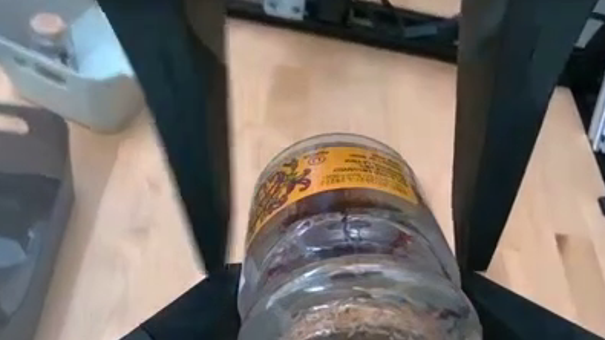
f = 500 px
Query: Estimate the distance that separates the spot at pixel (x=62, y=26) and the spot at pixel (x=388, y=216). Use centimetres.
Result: Just about 52.3 cm.
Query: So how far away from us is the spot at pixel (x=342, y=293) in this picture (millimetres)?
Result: It's 69 mm away.
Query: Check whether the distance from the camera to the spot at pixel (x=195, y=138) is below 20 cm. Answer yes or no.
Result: Yes.
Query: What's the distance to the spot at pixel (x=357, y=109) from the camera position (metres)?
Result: It's about 0.593 m away.
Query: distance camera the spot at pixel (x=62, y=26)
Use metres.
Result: About 0.512 m.
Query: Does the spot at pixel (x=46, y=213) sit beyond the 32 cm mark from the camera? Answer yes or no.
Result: Yes.
